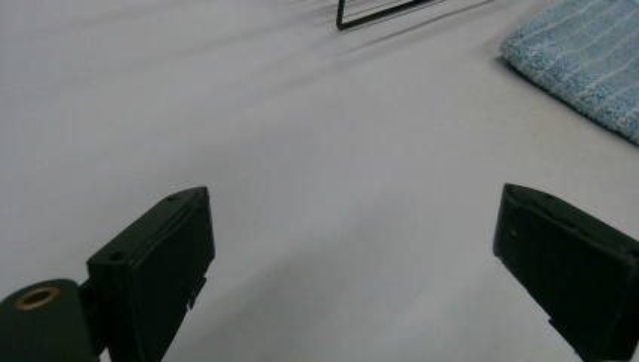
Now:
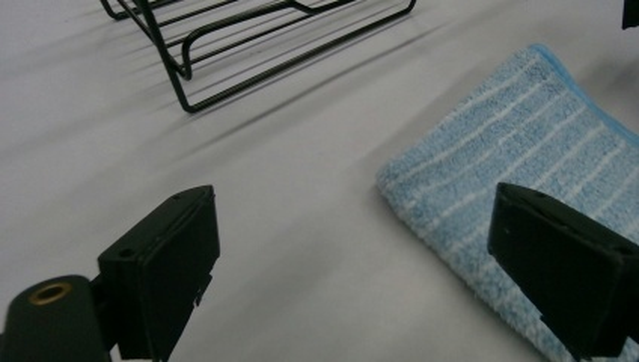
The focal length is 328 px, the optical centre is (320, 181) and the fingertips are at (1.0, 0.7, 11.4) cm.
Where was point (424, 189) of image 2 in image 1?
[540, 45]
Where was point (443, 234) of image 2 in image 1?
[557, 70]
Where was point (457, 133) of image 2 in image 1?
[563, 12]
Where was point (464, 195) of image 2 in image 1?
[568, 49]
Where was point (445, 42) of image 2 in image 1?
out of view
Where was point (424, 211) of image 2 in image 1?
[542, 57]
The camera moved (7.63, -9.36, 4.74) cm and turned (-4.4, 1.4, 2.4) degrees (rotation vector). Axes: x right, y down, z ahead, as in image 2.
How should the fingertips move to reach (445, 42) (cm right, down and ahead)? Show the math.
In image 1: out of view, so can't triangulate
Depth by eye ≈ 25.0 cm
Right of the camera = (x - centre x) * depth / focal length = (445 - 320) * 25.0 / 328 = 9.5 cm
Down from the camera = (y - centre y) * depth / focal length = (42 - 181) * 25.0 / 328 = -10.6 cm
From the fingertips = (right, down, depth) - fingertips = (9.5, -10.6, 25.0) - (1.0, 0.7, 11.4) = (8.5, -11.3, 13.6) cm
Between the fingers? no
